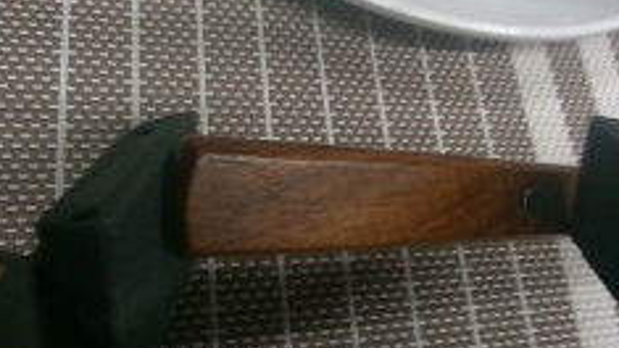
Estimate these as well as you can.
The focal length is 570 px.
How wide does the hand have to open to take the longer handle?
14 millimetres.
